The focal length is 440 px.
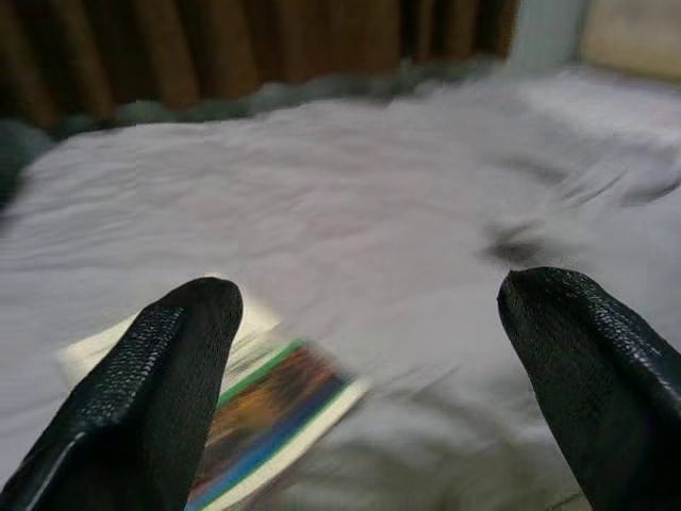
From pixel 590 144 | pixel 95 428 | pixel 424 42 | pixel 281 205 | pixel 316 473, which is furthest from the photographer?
pixel 424 42

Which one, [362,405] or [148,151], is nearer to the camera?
[362,405]

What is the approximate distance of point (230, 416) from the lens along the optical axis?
0.407 meters

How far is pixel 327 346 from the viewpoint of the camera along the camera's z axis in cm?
48.2

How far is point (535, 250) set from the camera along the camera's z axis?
55.3 cm

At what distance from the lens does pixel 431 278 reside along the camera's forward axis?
1.909ft

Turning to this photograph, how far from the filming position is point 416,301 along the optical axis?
21.35 inches

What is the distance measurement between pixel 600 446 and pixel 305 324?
45.4 cm

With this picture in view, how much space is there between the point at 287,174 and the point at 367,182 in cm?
16.4

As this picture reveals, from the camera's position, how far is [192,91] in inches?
40.36

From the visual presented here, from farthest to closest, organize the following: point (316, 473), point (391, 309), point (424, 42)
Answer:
point (424, 42) → point (391, 309) → point (316, 473)

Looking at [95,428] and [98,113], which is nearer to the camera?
[95,428]

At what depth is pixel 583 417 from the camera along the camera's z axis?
2.84 inches

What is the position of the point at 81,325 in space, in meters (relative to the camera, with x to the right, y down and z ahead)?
(-0.318, 0.084, 0.518)

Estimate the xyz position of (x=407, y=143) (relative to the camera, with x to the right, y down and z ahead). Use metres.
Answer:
(0.144, -0.257, 0.987)

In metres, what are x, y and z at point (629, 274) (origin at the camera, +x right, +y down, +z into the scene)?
(0.342, 0.022, 0.512)

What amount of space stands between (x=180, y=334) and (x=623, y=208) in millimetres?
738

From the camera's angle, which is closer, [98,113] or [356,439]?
[356,439]

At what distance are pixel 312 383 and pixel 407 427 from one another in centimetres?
10.2

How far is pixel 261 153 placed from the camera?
0.954 meters

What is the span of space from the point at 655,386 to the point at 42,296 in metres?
0.678

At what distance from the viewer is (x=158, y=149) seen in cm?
98.5

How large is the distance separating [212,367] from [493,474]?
0.461 m
